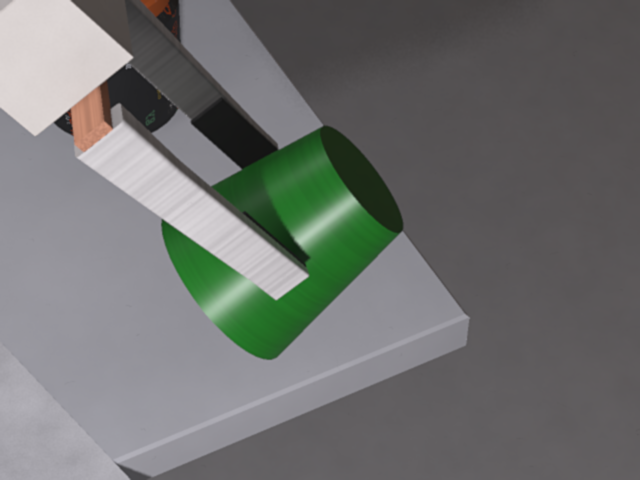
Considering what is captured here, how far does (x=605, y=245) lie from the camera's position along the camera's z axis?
2407mm

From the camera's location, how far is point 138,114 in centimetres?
120.2

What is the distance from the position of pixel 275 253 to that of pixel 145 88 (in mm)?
408

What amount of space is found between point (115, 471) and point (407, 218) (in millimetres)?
1394

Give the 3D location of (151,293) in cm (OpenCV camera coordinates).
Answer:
(-9.7, 3.1, 114.3)

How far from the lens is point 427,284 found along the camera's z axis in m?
1.15

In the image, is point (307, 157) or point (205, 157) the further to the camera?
point (205, 157)

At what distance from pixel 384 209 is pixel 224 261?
0.281ft

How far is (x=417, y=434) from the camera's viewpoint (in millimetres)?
2215

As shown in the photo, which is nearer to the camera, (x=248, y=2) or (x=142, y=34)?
(x=142, y=34)

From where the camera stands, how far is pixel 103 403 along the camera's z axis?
1.09 metres

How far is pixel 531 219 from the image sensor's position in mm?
2433

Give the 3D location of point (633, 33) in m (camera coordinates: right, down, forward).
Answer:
(0.419, -0.276, 2.660)

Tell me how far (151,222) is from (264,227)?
358mm

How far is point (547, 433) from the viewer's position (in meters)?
2.22

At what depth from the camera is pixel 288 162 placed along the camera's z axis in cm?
83.6

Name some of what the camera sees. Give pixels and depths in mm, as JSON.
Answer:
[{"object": "cup", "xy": [306, 217], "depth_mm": 826}]

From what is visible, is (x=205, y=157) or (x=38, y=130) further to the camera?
(x=205, y=157)
